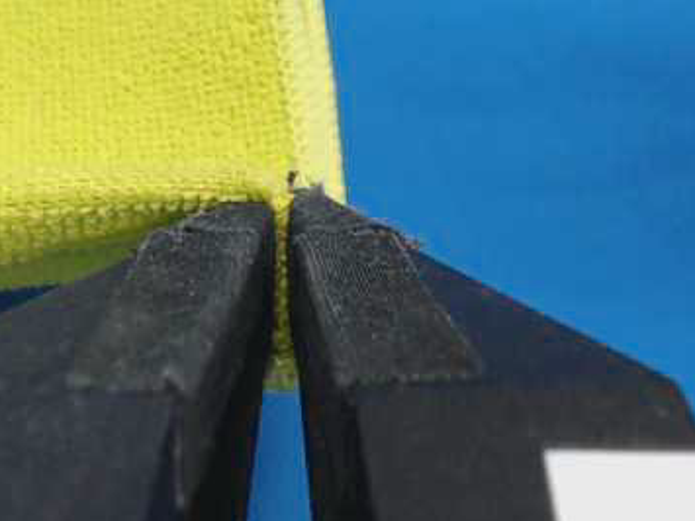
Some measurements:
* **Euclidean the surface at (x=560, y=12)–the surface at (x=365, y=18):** 33 mm.
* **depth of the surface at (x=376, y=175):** 196 mm.
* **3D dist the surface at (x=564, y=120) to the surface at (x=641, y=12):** 24 mm.
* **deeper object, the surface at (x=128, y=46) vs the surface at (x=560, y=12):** The surface at (x=560, y=12).
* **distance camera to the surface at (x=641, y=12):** 209 mm.
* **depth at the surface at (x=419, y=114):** 200 mm.
